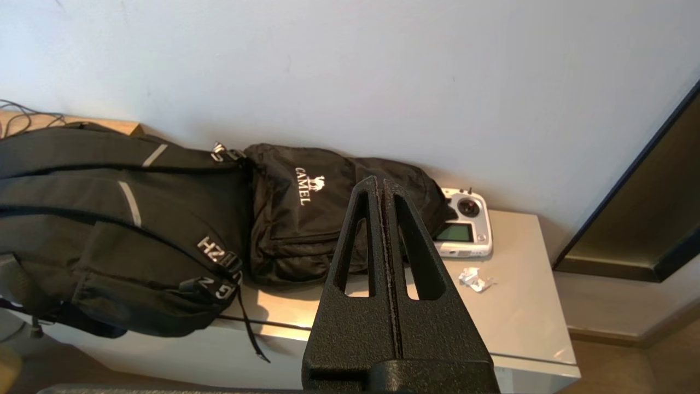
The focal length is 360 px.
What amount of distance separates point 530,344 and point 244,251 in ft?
1.69

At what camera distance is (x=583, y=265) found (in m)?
0.95

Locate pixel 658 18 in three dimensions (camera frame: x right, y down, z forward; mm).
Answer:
(433, -257, 492)

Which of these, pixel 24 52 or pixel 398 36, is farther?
pixel 24 52

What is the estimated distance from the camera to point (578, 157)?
2.247 feet

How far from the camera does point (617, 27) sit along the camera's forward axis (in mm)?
507

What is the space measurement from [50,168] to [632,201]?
1.09 m

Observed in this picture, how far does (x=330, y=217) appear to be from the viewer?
0.65 meters

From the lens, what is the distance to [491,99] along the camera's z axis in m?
0.62

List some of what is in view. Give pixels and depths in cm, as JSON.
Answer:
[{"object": "black camel bag", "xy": [305, 214], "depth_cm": 64.4}, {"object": "larger black backpack", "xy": [109, 218], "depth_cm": 48.8}, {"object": "white handheld remote", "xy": [465, 230], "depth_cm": 71.8}, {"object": "crumpled scrap", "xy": [474, 279], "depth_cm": 67.4}, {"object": "pale cabinet", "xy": [525, 306], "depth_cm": 65.2}]

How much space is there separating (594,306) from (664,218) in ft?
1.32

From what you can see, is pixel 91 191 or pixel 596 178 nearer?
pixel 91 191

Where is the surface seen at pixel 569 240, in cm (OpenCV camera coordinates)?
(54.7, 9.4, 87.6)

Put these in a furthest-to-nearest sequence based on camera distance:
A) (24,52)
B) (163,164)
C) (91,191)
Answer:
(24,52)
(163,164)
(91,191)

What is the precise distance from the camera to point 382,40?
0.57 meters

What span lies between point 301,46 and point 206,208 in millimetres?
310

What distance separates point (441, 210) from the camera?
2.246ft

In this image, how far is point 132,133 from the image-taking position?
2.470ft
